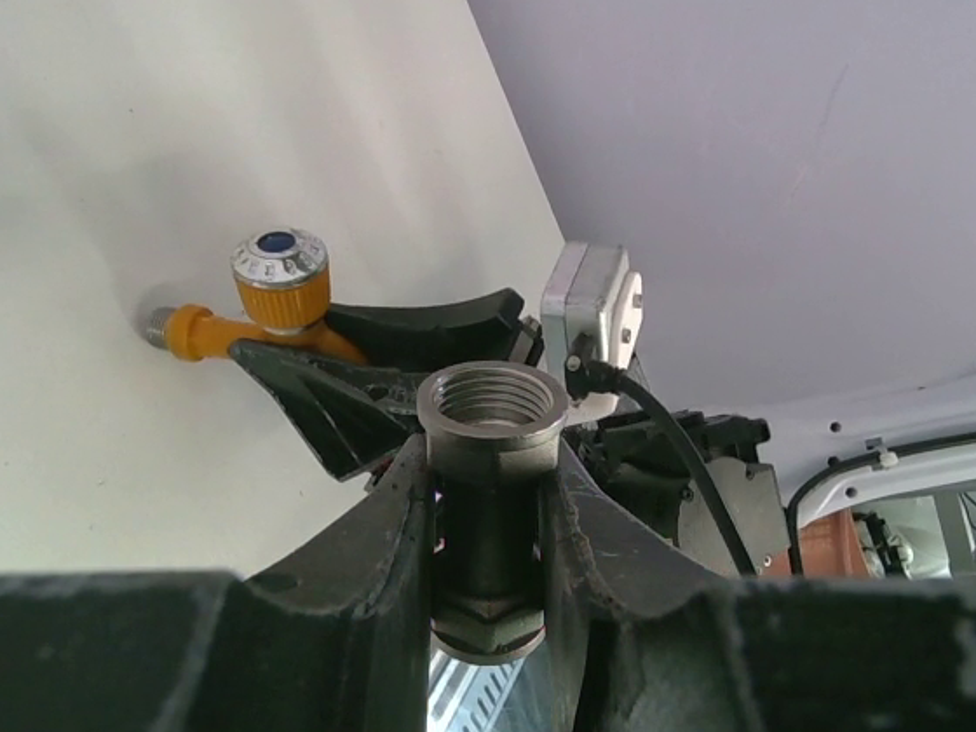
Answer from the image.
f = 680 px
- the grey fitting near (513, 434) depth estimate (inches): 4.2
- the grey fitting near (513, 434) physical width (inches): 0.9
